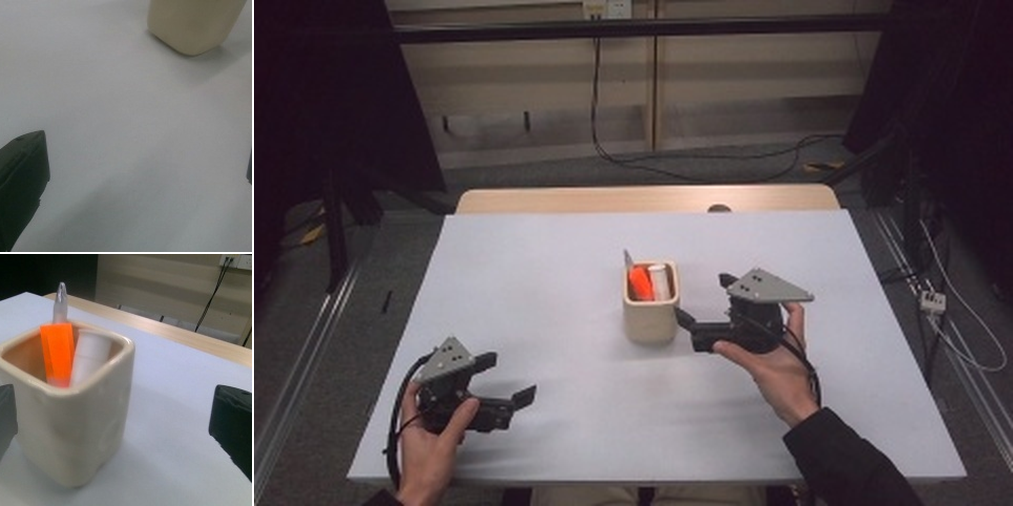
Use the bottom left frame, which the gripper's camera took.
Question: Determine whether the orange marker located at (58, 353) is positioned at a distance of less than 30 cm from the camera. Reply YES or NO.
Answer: YES

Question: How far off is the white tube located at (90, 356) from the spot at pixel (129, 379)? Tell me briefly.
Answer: It's about 3 cm.

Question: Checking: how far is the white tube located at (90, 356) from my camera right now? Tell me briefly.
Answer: Maybe 17 cm.

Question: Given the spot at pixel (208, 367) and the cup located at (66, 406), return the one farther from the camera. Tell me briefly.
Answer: The spot at pixel (208, 367) is the more distant one.

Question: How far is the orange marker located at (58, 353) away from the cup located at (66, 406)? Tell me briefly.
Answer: 5 cm

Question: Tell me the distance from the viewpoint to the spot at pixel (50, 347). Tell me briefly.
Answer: Roughly 16 cm from the viewpoint.

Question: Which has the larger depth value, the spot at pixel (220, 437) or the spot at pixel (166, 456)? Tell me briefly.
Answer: The spot at pixel (166, 456) is the more distant one.

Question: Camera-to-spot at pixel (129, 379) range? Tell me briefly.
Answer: It's roughly 17 cm from the lens.

